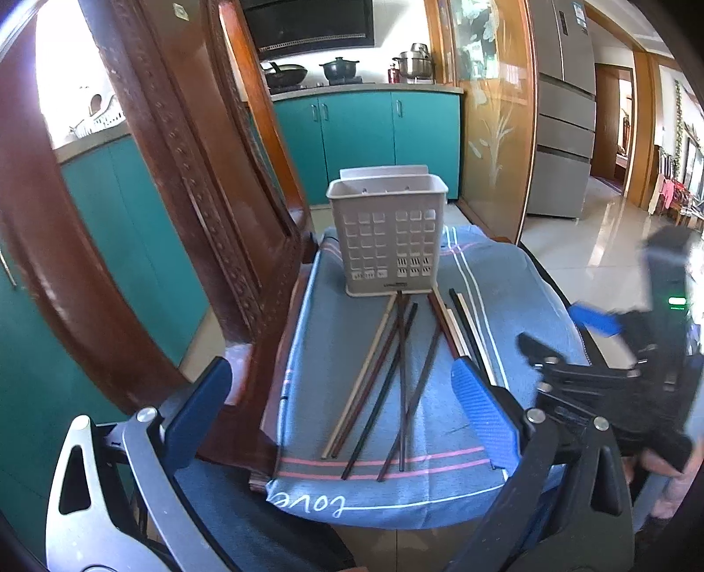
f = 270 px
Depth estimate for the point at (x=366, y=130), please.
~140.1 cm
How far apart are the point at (x=472, y=283) and the point at (x=401, y=156) in real space, point to point?
~137.3 cm
From where this photo was taken, how far away is the point at (x=517, y=170)?
~89.6 cm
